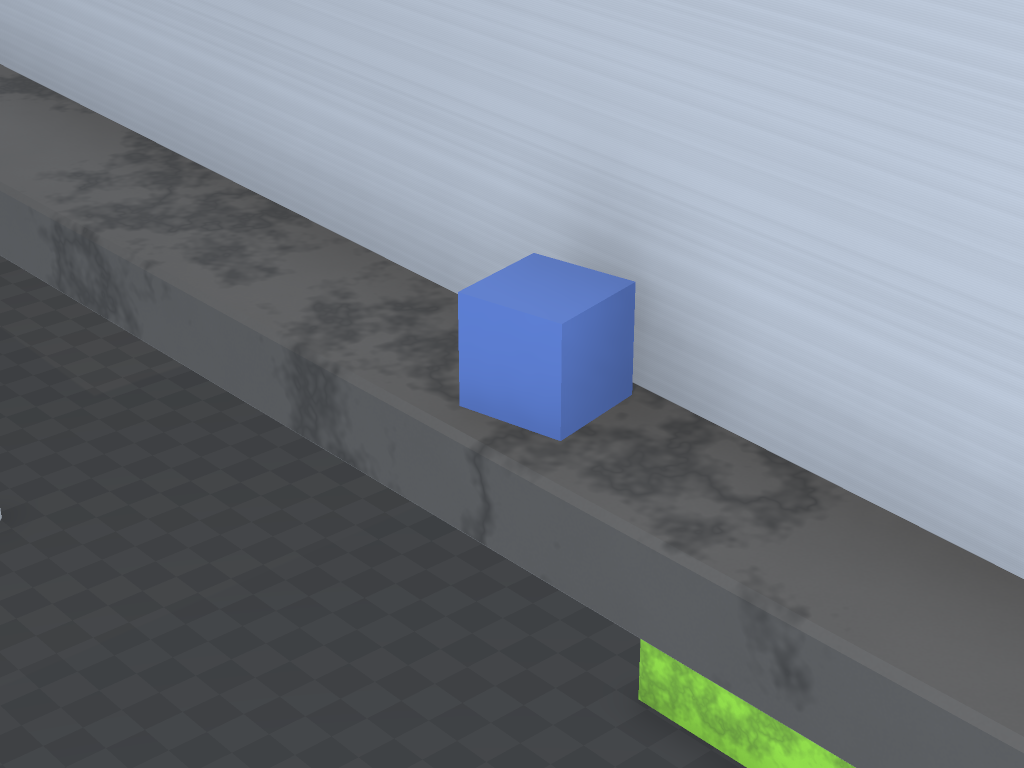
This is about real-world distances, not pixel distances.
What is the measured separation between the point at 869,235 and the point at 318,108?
224 millimetres

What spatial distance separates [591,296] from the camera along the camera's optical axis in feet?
1.532

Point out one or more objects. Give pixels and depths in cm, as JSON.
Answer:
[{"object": "block", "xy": [546, 345], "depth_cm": 45.8}]

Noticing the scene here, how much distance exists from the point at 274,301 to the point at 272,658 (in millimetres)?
1186

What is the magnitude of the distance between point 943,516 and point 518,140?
0.160m

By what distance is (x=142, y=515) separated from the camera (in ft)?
6.295

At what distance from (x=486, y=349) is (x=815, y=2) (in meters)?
0.123

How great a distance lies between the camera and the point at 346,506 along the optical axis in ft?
6.347

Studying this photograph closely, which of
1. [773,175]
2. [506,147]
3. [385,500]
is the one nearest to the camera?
[773,175]

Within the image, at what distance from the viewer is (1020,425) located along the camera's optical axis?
397 mm

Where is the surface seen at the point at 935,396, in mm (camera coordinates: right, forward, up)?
(95, 413, -3)

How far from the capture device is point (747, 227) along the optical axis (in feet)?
1.459

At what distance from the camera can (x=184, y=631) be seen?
1.728 m

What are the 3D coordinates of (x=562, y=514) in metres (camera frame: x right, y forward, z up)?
(0.012, 0.446, -0.032)

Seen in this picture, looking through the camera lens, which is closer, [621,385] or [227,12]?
[621,385]

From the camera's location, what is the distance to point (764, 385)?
0.456 meters

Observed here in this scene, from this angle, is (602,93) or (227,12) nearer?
(602,93)

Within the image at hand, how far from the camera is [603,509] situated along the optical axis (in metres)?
0.436
